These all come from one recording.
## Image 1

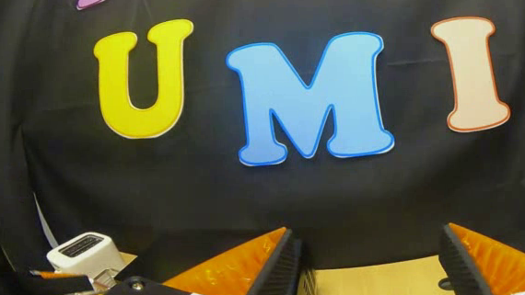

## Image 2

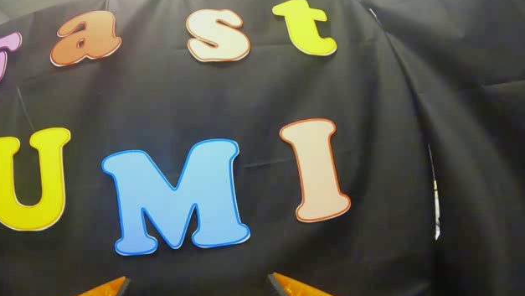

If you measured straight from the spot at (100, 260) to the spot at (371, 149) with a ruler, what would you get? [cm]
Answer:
78.5cm
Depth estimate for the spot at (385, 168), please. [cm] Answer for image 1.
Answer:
56.8cm
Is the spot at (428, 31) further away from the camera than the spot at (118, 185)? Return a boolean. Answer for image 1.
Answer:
false
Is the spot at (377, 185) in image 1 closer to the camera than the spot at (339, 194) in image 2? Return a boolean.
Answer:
true
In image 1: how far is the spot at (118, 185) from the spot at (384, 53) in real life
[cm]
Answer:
74.8cm
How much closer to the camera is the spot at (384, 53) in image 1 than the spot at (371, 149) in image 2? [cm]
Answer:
19.4cm
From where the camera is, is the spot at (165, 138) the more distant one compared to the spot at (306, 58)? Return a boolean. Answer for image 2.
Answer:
false
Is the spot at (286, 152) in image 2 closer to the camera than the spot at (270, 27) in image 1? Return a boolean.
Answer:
false
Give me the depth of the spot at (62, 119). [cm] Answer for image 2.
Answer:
52.6cm
